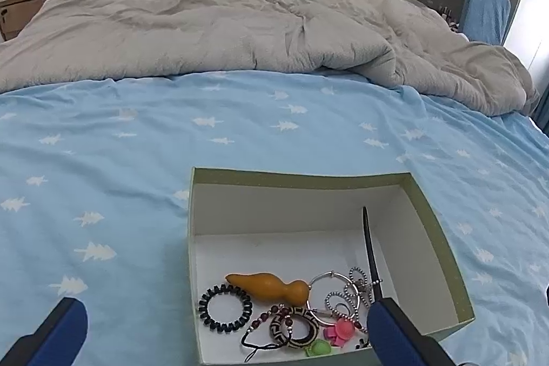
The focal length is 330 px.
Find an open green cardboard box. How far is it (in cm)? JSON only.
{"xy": [440, 248], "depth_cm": 27.6}
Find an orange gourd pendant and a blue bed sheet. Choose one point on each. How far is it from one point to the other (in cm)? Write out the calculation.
Orange gourd pendant: pixel (268, 284), depth ≈ 32.7 cm
Blue bed sheet: pixel (101, 184), depth ≈ 42.0 cm
Difference across the image ≈ 23.4 cm
Depth difference = 42.0 - 32.7 = 9.3 cm
Distance = sqrt(difference across the image^2 + depth difference^2) = sqrt(23.4^2 + 9.3^2) = 25.2 cm
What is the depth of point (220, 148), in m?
0.485
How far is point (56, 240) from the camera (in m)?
0.360
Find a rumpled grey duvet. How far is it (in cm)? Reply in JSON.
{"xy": [208, 32], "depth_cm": 66.5}
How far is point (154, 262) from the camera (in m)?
0.355
